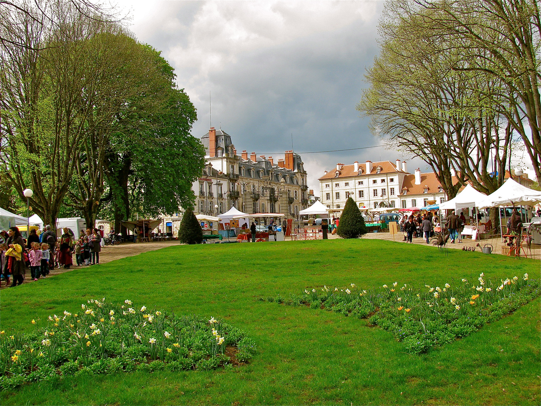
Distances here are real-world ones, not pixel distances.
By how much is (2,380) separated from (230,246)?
20.4 meters

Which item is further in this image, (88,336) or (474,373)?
(88,336)

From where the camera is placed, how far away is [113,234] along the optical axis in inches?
1379

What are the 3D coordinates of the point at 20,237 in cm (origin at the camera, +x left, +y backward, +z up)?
(752, -1335, -102)

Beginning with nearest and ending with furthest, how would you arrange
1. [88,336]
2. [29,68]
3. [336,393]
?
[336,393], [88,336], [29,68]

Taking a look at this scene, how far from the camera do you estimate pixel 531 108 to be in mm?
15148

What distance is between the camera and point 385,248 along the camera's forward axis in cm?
1928

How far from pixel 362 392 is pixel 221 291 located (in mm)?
5914

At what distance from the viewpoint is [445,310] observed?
6770 mm

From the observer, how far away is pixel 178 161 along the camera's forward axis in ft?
109

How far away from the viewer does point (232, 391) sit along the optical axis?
4.38m

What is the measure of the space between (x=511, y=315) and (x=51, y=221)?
750 inches

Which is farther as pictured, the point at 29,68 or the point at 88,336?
the point at 29,68

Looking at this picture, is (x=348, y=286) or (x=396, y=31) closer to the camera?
(x=348, y=286)

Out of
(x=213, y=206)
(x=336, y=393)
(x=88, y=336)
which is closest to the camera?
(x=336, y=393)

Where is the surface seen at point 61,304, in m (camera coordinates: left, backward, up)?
(4.13, -8.78, -2.01)

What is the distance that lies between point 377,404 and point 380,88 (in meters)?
24.2

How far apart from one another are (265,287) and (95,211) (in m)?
17.8

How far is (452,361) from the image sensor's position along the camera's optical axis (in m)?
4.96

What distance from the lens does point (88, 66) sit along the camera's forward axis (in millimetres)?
19625

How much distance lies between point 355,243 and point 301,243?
10.9ft

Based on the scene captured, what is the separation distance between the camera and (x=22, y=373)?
4863mm

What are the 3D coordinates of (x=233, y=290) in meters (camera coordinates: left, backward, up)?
(0.81, -9.88, -1.95)
